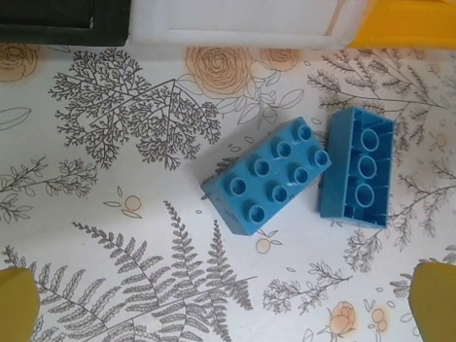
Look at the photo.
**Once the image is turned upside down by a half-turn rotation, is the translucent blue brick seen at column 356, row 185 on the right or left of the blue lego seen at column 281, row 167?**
left

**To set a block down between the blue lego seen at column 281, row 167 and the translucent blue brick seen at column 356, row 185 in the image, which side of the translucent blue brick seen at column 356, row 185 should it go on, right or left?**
left

